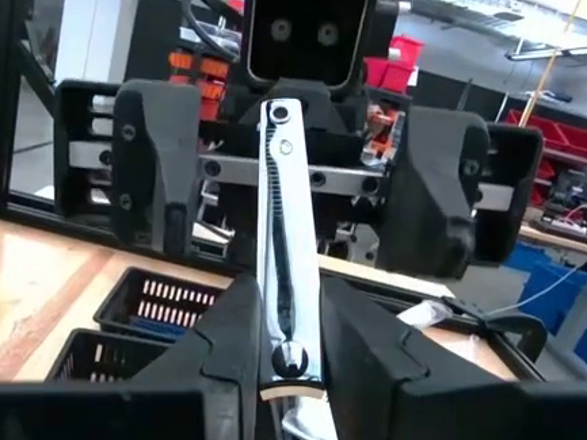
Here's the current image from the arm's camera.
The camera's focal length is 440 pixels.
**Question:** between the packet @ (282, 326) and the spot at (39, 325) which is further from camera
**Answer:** spot at (39, 325)

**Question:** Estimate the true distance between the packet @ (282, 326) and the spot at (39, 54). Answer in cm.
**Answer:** 57.9

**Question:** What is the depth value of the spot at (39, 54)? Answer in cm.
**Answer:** 51.5

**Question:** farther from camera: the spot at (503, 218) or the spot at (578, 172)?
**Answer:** spot at (578, 172)

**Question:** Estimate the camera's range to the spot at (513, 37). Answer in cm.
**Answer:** 471.2

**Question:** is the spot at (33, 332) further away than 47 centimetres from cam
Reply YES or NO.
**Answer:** NO

